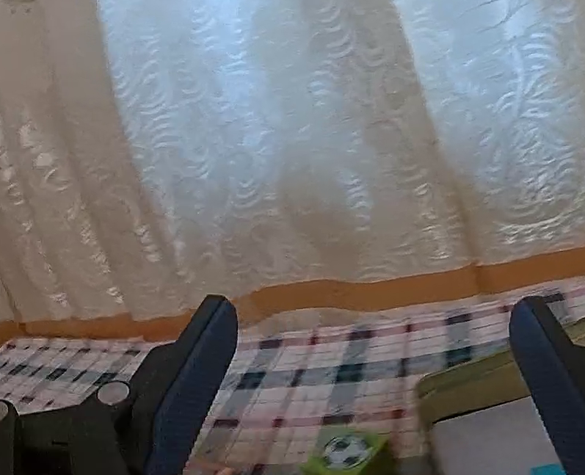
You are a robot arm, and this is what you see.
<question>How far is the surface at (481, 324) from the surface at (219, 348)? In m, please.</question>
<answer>about 0.297 m</answer>
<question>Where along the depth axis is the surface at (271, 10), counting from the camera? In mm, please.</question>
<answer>about 349 mm</answer>
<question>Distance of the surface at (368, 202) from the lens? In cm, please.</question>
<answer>about 37.4 cm</answer>
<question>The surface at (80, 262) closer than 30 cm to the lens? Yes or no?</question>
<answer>no</answer>
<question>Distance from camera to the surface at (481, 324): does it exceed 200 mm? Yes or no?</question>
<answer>yes</answer>
